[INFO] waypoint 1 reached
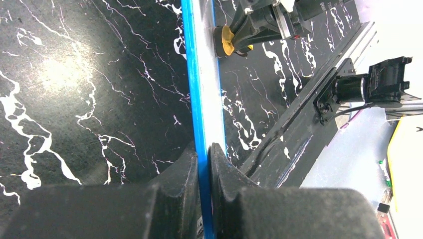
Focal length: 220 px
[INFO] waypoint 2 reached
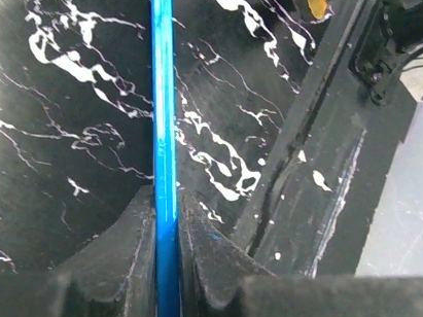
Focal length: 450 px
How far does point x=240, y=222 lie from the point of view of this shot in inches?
15
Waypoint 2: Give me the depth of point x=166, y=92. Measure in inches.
5
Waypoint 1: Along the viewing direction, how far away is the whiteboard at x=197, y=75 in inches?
5
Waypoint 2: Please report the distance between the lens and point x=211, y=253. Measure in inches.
4
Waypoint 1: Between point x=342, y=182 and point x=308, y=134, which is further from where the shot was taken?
point x=342, y=182
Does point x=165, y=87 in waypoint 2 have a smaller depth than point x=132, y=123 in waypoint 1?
yes
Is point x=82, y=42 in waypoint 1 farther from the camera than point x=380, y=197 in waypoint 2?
no
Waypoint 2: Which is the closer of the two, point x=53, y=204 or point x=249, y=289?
point x=249, y=289
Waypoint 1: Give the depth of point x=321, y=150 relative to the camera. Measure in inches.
19
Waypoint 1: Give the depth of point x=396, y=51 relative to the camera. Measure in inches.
25
